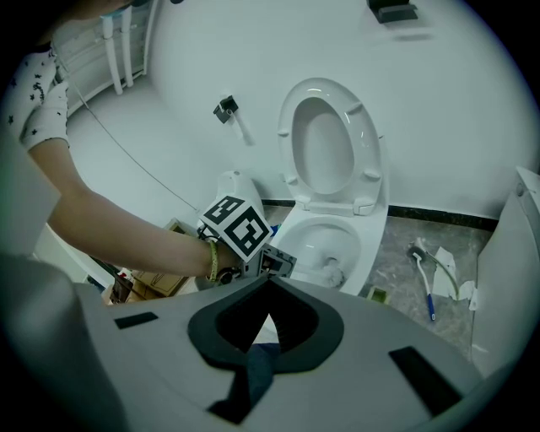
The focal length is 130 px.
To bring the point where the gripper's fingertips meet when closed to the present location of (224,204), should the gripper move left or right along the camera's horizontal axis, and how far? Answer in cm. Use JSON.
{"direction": "left", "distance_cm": 5.9}

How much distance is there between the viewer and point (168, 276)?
1.106 metres

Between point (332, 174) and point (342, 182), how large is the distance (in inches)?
1.90

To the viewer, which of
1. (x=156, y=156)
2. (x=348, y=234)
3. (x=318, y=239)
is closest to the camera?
(x=348, y=234)

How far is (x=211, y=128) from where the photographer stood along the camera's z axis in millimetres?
1101

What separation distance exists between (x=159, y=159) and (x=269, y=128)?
1.570 metres

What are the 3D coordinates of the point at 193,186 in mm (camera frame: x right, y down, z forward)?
(-1084, -431, 1663)

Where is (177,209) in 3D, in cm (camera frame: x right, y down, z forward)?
(-126.4, -8.7, 155.1)

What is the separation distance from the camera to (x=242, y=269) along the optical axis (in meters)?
0.171

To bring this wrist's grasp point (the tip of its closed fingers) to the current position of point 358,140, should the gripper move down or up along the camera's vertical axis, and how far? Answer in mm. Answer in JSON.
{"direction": "up", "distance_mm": 255}

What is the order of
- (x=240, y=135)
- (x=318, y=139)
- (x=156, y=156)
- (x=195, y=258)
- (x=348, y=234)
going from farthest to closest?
(x=156, y=156), (x=240, y=135), (x=348, y=234), (x=318, y=139), (x=195, y=258)

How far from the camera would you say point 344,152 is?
1.159ft

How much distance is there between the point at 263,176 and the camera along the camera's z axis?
47.52 inches

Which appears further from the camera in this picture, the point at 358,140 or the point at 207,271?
the point at 358,140

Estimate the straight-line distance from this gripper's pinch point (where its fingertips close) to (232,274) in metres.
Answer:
0.100

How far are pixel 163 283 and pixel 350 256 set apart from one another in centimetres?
171.4

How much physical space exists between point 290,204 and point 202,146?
137.0 cm

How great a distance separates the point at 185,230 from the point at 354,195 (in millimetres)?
1464

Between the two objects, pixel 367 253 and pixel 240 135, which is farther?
pixel 240 135

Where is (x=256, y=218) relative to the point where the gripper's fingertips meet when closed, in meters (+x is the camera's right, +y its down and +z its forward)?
(-0.010, -0.050, 0.071)

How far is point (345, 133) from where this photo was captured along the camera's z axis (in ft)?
1.039

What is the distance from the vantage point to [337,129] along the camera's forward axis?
1.076 feet

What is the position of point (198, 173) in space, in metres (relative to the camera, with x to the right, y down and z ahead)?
(-1.026, -0.623, 1.683)

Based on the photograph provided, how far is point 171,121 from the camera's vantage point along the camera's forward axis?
4.282 ft

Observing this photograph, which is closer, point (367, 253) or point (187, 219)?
point (367, 253)

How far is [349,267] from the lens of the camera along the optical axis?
419 millimetres

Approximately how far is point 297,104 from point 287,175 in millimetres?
262
